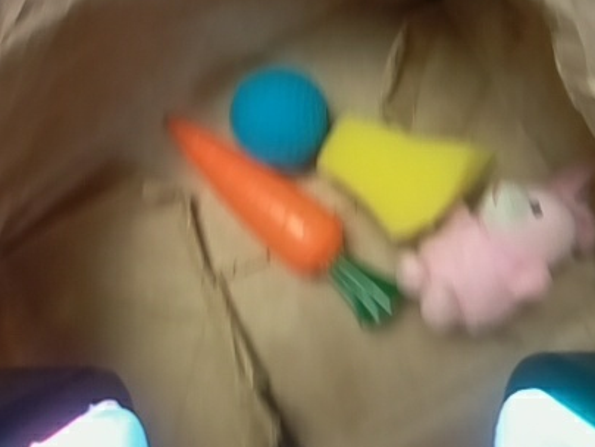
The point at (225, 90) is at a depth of 8 inches.
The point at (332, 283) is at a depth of 8 inches.
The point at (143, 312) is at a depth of 8 inches.
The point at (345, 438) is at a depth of 8 inches.
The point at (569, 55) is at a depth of 5 inches.
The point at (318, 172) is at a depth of 8 inches.
